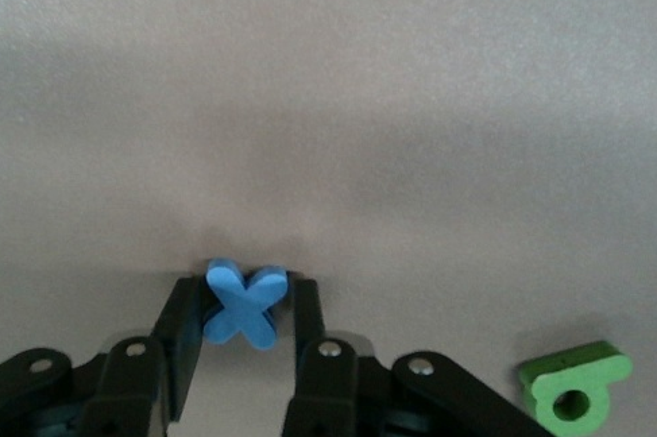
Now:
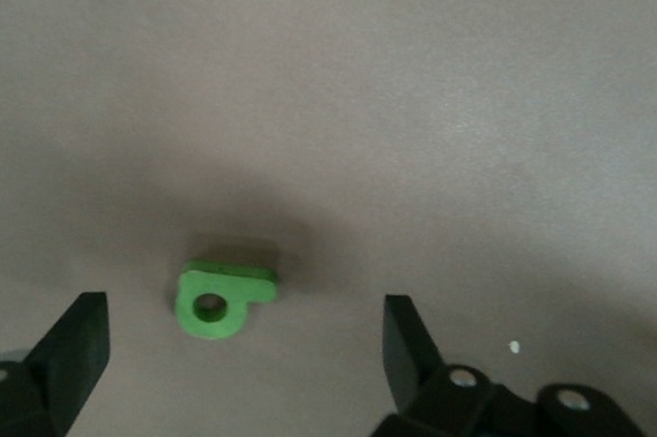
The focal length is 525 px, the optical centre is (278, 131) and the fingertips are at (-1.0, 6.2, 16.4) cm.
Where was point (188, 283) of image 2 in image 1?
[541, 391]
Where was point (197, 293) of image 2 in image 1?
[554, 396]
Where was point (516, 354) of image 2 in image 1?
out of view
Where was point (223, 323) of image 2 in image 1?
[590, 415]
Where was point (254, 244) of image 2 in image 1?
[577, 322]
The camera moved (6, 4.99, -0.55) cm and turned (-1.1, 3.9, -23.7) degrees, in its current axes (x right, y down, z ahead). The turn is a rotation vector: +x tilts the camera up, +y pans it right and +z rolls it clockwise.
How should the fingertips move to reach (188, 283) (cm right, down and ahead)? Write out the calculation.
Match in image 1: (541, 391)
Lens distortion: small
Without the rotation = (541, 391) rotated by (1.1, -3.9, 23.7) degrees = (378, 446)
Parallax in x = 378 - 188 = 190 px
Pixels from centre = 378 - 278 = 100 px
Depth = (focal length * move right - pixels from centre * move ahead) / parallax = (525 * 6 - 100 * (-0.55)) / 190 = (3150 - (-55)) / 190 = 3205 / 190 = 16.9 cm
Right of the camera = (x - centre x) * depth / focal length = (188 - 278) * 16.9 / 525 = -2.9 cm
Down from the camera = (y - centre y) * depth / focal length = (283 - 131) * 16.9 / 525 = 4.9 cm
From the fingertips = (right, down, depth) - fingertips = (-2.9, 4.9, 16.9) - (-1.0, 6.2, 16.4) = (-1.9, -1.3, 0.5) cm
Is that point where the fingertips would close? maybe
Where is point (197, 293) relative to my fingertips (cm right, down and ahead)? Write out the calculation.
Match in image 1: (554, 396)
Lens distortion: small
Without the rotation = (554, 396) rotated by (1.1, -3.9, 23.7) degrees = (387, 455)
Parallax in x = 387 - 197 = 190 px
Pixels from centre = 387 - 278 = 109 px
Depth = (focal length * move right - pixels from centre * move ahead) / parallax = (525 * 6 - 109 * (-0.55)) / 190 = (3150 - (-59.95)) / 190 = 3209.95 / 190 = 16.9 cm
Right of the camera = (x - centre x) * depth / focal length = (197 - 278) * 16.9 / 525 = -2.6 cm
Down from the camera = (y - centre y) * depth / focal length = (293 - 131) * 16.9 / 525 = 5.2 cm
From the fingertips = (right, down, depth) - fingertips = (-2.6, 5.2, 16.9) - (-1.0, 6.2, 16.4) = (-1.6, -1.0, 0.5) cm
Is that point where the fingertips would close? maybe
